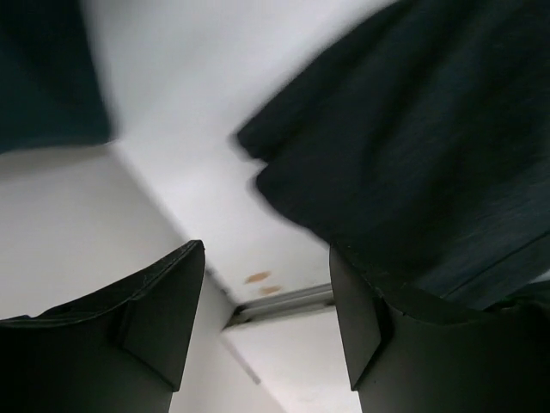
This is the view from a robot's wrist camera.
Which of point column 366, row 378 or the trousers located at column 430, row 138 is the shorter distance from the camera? point column 366, row 378
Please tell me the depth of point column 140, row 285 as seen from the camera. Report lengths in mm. Depth: 93 mm.
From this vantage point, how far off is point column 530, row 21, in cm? That's 15.6 cm.
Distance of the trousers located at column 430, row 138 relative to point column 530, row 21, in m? Straight line: 0.067 m.
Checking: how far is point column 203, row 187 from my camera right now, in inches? Maybe 11.6 in.
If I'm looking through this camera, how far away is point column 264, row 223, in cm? It's 29.4 cm away.
